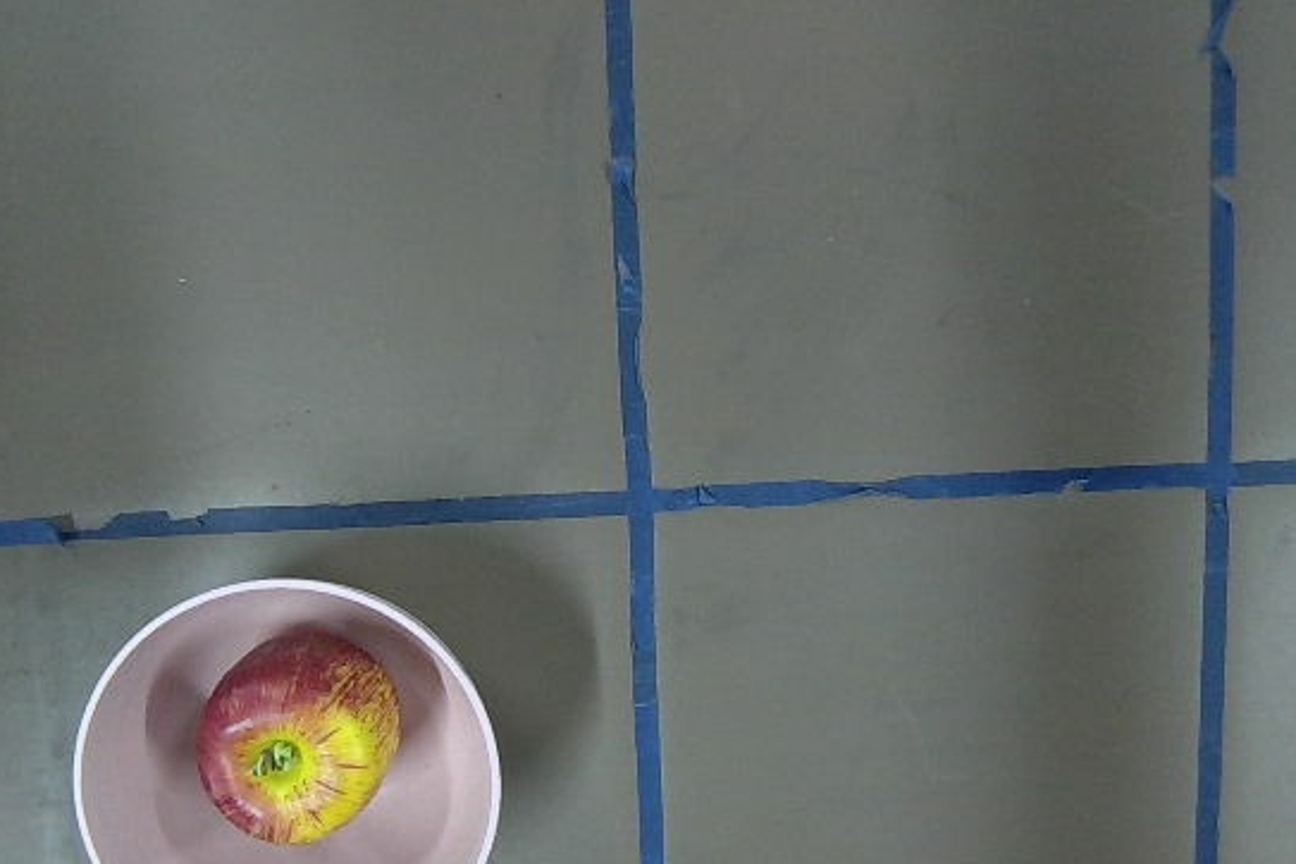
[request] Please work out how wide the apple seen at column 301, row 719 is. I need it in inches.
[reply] 2.7 inches
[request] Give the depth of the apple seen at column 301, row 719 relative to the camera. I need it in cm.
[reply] 39.8 centimetres
